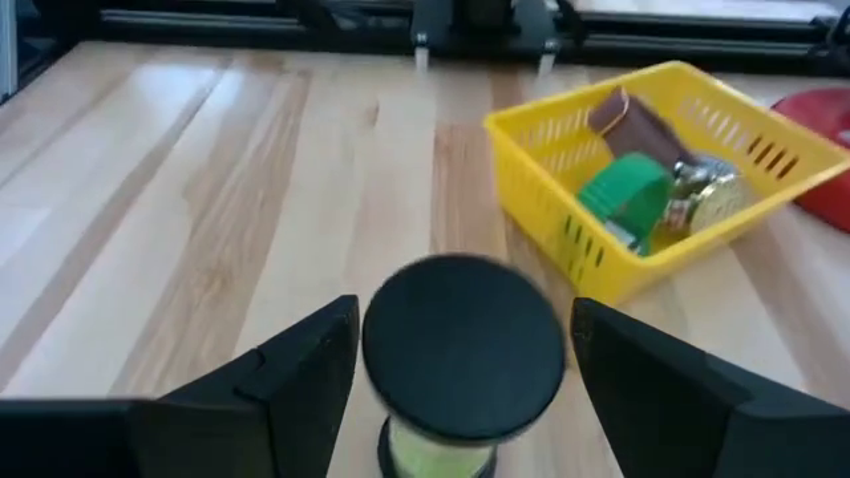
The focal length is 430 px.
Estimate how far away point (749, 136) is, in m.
0.249
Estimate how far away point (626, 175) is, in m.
0.189
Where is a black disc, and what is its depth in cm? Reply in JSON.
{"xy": [461, 325], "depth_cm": 9.3}
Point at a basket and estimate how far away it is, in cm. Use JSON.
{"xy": [550, 153], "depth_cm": 26.2}
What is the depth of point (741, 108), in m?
0.249
